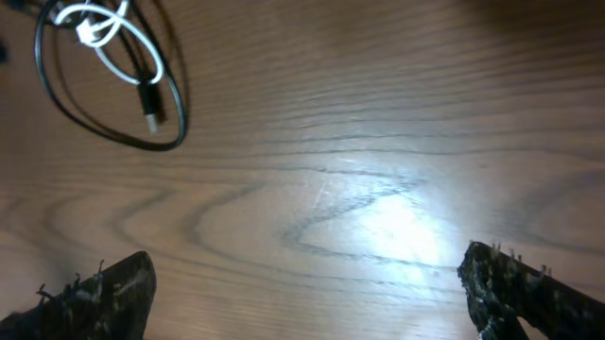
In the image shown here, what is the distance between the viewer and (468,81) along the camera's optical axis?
152mm

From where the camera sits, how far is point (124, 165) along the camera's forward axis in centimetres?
26.3

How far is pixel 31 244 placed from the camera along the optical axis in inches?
14.82

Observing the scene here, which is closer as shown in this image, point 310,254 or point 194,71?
point 194,71

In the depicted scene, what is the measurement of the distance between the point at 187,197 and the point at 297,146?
11.1 cm

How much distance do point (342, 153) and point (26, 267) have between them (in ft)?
1.540

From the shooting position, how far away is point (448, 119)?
0.531 ft

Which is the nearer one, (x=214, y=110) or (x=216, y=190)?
(x=214, y=110)

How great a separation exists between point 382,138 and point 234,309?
0.214 metres

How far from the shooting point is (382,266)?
0.212 m

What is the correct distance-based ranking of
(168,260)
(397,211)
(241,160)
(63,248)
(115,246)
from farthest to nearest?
1. (63,248)
2. (115,246)
3. (168,260)
4. (241,160)
5. (397,211)

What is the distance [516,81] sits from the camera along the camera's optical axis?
0.145 m

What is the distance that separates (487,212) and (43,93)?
0.354 metres

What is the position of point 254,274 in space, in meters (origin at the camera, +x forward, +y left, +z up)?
(0.258, 0.038, -0.089)

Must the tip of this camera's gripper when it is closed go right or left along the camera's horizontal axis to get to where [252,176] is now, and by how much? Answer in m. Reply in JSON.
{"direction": "left", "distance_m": 0.033}

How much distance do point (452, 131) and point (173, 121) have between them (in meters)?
0.187

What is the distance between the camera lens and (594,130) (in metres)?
0.142

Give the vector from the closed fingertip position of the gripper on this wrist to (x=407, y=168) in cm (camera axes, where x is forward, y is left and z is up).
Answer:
(8.5, -6.4, 3.5)

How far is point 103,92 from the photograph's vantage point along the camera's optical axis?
0.786 feet

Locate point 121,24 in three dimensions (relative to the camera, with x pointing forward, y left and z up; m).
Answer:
(0.195, 0.114, 0.093)

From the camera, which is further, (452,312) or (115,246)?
(115,246)

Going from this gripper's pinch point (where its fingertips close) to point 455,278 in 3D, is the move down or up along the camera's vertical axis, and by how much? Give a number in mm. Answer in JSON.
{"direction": "down", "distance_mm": 36}

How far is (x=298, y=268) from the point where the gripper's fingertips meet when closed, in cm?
15.1

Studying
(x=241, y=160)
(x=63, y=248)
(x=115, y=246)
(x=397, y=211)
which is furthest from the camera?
(x=63, y=248)

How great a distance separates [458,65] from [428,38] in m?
0.020

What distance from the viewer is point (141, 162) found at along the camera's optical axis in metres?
0.255

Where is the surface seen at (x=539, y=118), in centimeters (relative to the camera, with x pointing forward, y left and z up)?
(14.8, -11.7, 2.4)
